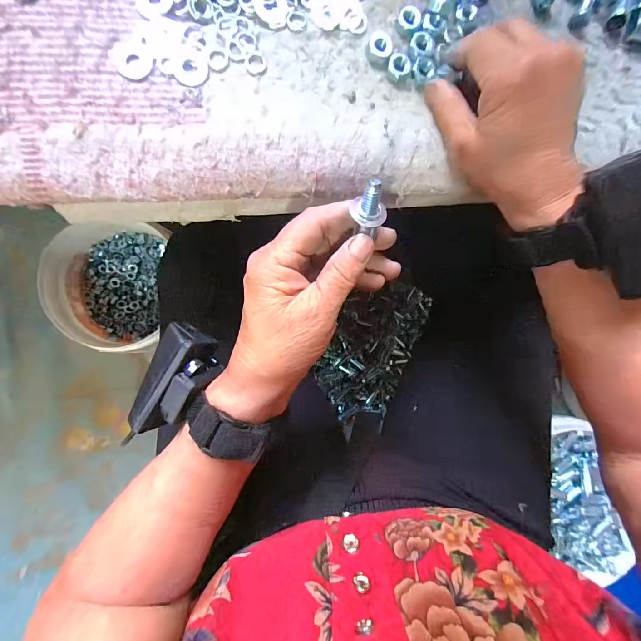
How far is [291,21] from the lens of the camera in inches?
8.67

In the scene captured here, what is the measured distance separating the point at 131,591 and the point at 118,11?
1.178 ft

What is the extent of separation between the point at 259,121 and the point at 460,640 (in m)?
0.321

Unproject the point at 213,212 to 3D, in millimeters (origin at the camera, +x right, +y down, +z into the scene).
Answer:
(-79, -80, 243)

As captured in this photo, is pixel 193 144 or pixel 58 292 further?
pixel 58 292

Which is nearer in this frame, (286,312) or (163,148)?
(286,312)

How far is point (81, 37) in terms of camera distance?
0.201 metres

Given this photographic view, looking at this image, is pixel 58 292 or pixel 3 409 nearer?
pixel 58 292

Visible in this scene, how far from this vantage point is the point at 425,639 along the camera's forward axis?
0.603 feet

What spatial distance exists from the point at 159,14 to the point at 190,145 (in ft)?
0.292

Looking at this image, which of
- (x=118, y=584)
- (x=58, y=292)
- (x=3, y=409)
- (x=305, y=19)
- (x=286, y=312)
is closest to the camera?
(x=286, y=312)

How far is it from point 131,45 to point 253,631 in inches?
14.37

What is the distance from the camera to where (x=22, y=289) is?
2.110 feet

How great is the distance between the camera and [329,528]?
24.9cm

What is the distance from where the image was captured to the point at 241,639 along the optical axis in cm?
18.9

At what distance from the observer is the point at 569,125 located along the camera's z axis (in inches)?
7.61

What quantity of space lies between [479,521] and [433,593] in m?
0.070

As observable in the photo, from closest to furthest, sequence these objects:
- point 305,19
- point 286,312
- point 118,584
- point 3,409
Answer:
point 286,312, point 118,584, point 305,19, point 3,409

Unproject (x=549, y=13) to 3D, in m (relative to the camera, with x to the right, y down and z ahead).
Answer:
(0.170, -0.227, 0.244)

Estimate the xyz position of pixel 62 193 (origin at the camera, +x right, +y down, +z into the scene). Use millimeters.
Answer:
(-157, -78, 201)

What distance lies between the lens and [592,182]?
0.164 meters

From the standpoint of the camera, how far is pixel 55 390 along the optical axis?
675 millimetres

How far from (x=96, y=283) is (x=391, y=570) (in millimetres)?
609
